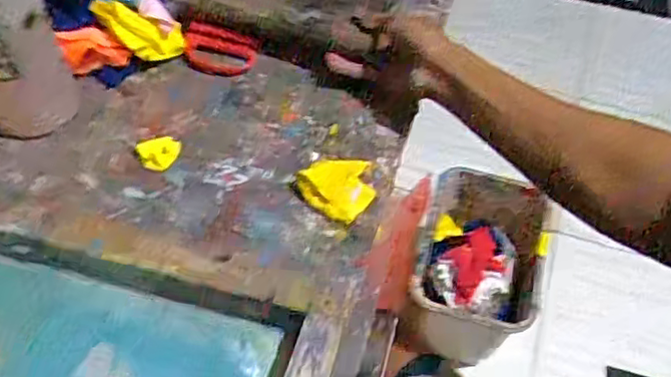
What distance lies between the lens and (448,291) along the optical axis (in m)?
1.013

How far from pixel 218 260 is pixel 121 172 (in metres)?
0.151

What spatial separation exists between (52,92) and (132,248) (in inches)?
7.37

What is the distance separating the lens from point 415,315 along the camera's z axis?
0.986m

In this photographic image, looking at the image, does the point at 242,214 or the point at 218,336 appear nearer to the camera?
the point at 218,336

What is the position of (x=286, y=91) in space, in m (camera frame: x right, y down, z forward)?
(-0.048, -0.096, 0.654)

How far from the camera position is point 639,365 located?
114.2 centimetres

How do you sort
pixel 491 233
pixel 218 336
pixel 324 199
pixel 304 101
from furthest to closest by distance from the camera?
pixel 491 233, pixel 304 101, pixel 324 199, pixel 218 336

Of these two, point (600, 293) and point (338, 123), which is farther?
point (600, 293)

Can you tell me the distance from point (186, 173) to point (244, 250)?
0.099 meters

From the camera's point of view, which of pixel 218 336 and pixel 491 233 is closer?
pixel 218 336

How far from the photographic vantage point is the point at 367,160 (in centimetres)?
62.2

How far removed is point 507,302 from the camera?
1012 millimetres

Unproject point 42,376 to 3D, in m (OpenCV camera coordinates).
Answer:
(-0.222, 0.143, 0.499)

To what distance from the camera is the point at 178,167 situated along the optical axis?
1.982 ft

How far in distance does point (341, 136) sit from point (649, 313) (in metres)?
0.821

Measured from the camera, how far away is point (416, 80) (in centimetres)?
60.6

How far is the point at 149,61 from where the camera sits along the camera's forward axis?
2.178 feet

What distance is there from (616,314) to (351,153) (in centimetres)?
77.6

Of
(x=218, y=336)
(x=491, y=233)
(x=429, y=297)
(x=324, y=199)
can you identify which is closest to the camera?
(x=218, y=336)

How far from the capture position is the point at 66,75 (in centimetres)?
61.8

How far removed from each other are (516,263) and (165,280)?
2.184 ft

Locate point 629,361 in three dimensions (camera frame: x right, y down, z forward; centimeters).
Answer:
(51.4, 30.2, 114.7)
